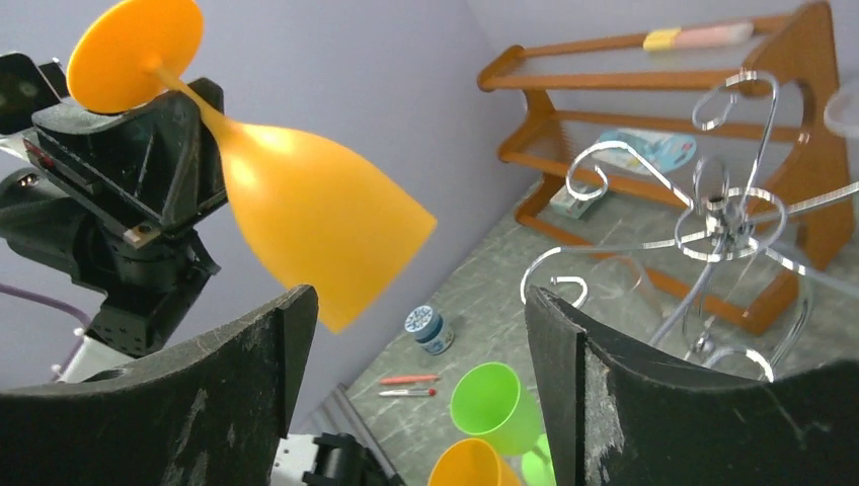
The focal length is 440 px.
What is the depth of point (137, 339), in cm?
35.3
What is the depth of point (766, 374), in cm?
47.6
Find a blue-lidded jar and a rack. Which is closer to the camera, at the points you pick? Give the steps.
Blue-lidded jar: pixel (427, 328), depth: about 77.1 cm
Rack: pixel (794, 51), depth: about 38.4 cm
Compare the depths: 38.4 < 77.1
Closer: rack
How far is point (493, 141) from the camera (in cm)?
97.2
